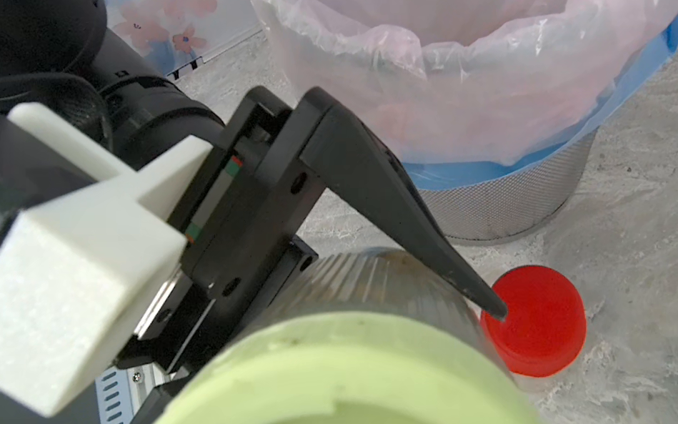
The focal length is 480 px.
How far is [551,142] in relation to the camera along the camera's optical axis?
29.3cm

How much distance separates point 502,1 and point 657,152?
0.21m

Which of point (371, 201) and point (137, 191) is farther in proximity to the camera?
point (371, 201)

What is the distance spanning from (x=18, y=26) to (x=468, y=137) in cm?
20.7

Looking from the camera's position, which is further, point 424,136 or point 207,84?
point 207,84

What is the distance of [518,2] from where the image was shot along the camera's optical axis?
0.41 meters

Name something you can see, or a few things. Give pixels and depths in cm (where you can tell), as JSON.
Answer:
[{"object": "red lid", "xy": [537, 319], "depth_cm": 31.1}, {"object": "bin", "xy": [507, 194]}]

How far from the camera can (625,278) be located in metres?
0.42

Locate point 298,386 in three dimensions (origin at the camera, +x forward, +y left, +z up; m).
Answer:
(0.065, 0.005, -0.022)

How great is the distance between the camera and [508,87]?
23.1 cm

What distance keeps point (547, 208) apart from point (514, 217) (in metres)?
0.04

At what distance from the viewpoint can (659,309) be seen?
0.40m

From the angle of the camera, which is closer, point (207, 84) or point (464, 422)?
point (464, 422)

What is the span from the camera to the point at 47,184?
96 mm

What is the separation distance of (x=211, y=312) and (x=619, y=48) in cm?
20.7

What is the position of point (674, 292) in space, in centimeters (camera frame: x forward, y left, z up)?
(39.9, -30.2, -6.7)

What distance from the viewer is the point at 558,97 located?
0.809ft

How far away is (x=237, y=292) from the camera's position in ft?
0.57
